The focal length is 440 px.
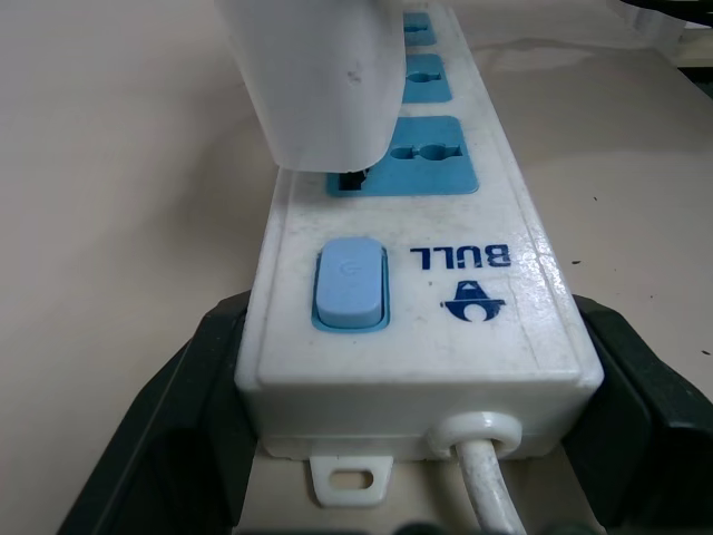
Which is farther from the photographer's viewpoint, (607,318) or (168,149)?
(168,149)

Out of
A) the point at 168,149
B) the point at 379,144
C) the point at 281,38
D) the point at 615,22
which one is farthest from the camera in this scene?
the point at 615,22

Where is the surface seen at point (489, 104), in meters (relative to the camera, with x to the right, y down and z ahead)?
(0.037, -0.046, 0.122)

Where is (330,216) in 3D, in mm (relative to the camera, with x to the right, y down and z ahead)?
(-5, -11, 90)

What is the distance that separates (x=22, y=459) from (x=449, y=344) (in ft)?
0.304

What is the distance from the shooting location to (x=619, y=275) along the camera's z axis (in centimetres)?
11.9

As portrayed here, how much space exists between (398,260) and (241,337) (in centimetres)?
3.2

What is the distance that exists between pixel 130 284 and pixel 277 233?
0.061 metres

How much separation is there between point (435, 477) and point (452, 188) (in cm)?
5.9

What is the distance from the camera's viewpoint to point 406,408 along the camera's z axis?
0.233ft

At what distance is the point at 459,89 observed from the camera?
0.128 meters

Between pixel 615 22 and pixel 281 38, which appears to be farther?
pixel 615 22

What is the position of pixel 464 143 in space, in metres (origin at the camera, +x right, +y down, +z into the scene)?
(0.026, -0.031, 0.106)

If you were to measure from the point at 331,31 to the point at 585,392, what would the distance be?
6.6cm

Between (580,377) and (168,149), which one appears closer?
(580,377)

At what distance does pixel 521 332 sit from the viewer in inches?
2.76

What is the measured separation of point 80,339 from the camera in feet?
0.367

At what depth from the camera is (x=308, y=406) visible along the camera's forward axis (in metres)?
0.070

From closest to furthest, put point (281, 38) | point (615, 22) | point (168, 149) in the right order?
point (281, 38), point (168, 149), point (615, 22)

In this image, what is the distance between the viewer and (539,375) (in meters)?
0.065

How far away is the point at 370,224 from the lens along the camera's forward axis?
8.8 cm

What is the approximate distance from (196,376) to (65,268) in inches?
3.56

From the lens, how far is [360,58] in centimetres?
6.7
